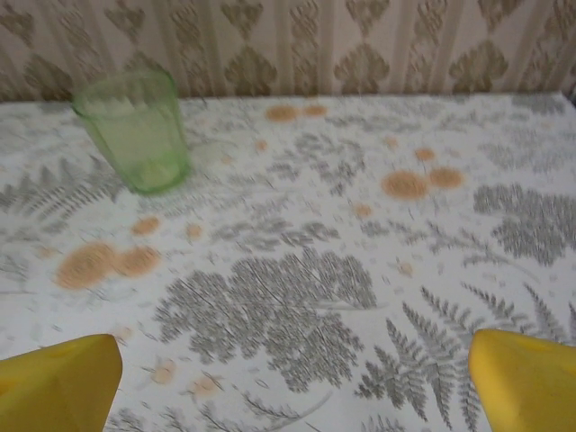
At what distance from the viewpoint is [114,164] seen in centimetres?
30.6

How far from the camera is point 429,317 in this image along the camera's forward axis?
0.772ft

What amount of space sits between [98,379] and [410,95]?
0.45m

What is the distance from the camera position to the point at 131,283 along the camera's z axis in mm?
268

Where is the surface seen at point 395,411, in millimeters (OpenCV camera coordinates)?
(59, 111, 197)

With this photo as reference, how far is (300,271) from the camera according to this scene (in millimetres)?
268

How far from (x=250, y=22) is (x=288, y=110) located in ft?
0.36

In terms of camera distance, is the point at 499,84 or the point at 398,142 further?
the point at 499,84

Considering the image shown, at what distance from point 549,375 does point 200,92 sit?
0.49 meters

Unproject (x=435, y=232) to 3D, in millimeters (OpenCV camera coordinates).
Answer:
(118, 14, 286)

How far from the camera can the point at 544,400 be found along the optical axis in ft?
0.22

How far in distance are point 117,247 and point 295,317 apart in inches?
6.44

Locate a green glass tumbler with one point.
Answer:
(135, 130)

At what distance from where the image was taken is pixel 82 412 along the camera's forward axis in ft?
0.26

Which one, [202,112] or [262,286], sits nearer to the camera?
[262,286]

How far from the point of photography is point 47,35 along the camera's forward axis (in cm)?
43.9

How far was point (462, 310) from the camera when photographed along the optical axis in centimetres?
23.7

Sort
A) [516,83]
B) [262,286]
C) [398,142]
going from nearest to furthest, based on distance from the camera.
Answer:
[262,286] < [398,142] < [516,83]
